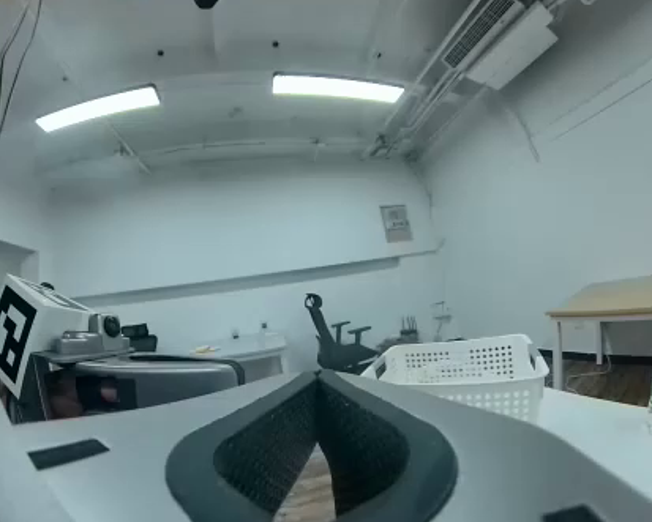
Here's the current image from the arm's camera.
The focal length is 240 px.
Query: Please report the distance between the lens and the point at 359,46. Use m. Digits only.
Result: 1.867
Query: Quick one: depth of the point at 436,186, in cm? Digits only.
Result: 330.3
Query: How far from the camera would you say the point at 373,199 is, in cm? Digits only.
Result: 329.6
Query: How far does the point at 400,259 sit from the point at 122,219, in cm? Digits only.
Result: 376.2
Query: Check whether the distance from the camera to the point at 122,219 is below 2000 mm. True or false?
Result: False
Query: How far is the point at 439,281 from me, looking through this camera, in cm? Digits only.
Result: 338.4
